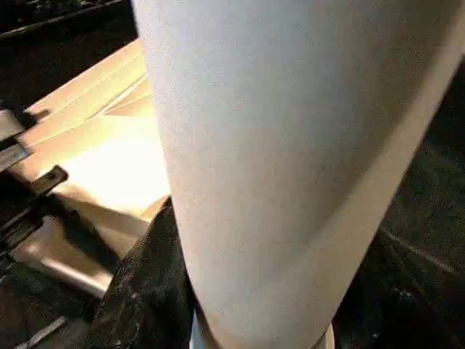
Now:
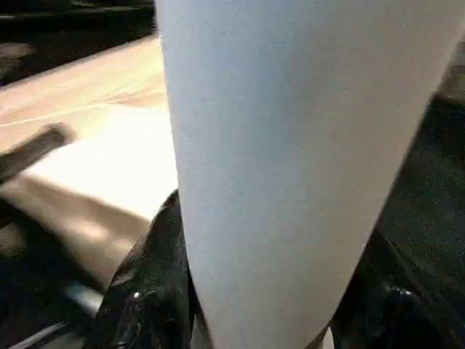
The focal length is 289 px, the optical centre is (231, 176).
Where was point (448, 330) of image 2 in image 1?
on the gripper
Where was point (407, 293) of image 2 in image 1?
on the gripper
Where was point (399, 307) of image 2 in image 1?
on the gripper
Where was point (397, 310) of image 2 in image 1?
on the gripper
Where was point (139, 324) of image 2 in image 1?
on the gripper
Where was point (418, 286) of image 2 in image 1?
on the gripper
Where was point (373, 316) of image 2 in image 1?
on the gripper
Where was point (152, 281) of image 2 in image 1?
on the gripper
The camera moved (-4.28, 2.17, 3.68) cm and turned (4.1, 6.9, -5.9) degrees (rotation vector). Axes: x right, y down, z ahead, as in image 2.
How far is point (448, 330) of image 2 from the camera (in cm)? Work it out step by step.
In image 1: it moves with the camera, so can't triangulate
Depth by eye: about 5.4 cm
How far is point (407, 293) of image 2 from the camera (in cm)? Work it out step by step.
In image 1: it moves with the camera, so can't triangulate
Depth by eye: about 6.0 cm
